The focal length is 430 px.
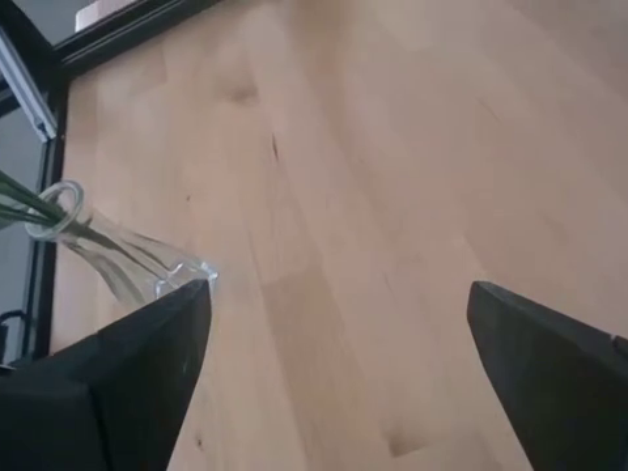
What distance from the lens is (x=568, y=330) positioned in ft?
0.256

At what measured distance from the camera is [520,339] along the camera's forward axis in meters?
0.086

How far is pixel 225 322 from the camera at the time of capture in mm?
299

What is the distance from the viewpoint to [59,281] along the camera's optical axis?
373mm

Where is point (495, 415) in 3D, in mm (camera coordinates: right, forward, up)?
(94, 220, -93)

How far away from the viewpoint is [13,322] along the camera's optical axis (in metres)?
0.356

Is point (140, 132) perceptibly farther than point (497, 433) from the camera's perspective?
Yes

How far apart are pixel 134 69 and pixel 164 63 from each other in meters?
0.046

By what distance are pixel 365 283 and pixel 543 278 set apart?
105 mm

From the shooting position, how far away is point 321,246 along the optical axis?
0.305m

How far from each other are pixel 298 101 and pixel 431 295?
0.736 ft

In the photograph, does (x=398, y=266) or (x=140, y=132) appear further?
(x=140, y=132)

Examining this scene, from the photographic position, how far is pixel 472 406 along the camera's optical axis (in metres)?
0.225

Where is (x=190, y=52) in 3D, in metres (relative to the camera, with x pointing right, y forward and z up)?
(-0.146, 0.495, 0.216)

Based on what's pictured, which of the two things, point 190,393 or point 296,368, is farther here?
point 296,368

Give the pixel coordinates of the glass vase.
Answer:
(117, 257)

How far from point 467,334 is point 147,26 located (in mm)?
535

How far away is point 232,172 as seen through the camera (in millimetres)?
373
